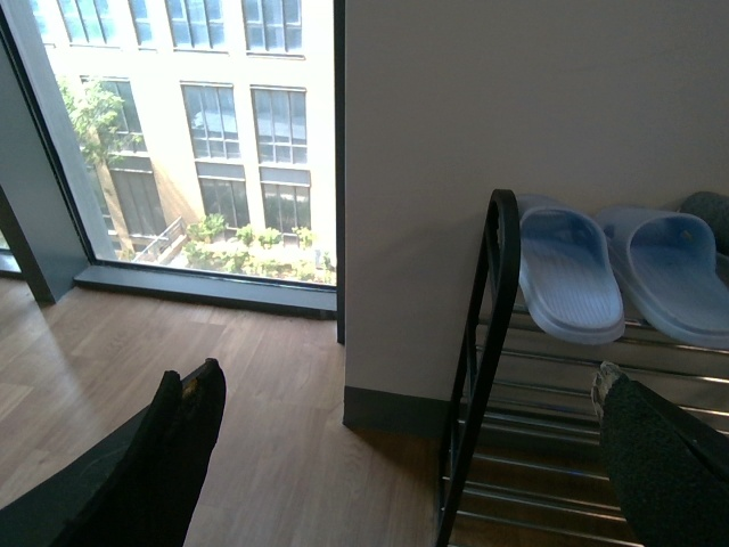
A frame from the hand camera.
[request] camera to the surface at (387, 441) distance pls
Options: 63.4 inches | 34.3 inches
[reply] 34.3 inches
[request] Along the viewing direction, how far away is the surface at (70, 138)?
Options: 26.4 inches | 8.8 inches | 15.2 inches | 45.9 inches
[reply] 45.9 inches
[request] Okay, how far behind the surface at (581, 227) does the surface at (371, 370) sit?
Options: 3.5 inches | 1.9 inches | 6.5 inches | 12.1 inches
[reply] 12.1 inches
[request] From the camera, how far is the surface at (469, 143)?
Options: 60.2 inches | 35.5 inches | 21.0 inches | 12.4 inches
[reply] 21.0 inches
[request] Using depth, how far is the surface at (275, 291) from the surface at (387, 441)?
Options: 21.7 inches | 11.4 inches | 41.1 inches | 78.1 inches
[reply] 21.7 inches
